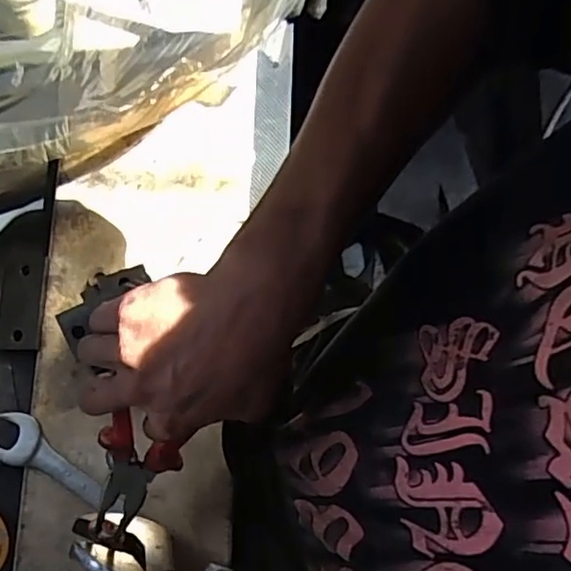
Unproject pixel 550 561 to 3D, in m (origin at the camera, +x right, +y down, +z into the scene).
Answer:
(0.106, 0.116, 0.265)

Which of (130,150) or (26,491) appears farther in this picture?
(130,150)

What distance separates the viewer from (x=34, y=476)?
1.746 feet

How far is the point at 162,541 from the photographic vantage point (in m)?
0.420

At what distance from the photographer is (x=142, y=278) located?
0.574m

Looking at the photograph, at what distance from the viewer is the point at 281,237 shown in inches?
12.47

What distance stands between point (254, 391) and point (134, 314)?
0.079m

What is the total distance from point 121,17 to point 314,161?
0.499 metres

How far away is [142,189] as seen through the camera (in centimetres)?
65.3

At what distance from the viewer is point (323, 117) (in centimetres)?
33.7

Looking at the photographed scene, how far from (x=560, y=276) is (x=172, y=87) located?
411mm

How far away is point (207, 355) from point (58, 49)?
51.4 cm

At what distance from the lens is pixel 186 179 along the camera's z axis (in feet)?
2.197

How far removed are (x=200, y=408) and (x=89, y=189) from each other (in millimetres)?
389

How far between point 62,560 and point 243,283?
1.235 ft

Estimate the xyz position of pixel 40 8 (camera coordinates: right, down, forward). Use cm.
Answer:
(-27.4, -30.2, 67.4)

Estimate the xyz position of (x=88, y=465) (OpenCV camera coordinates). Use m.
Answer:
(-0.192, 0.175, 0.545)

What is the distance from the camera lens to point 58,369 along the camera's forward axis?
568 millimetres

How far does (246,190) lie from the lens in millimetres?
689
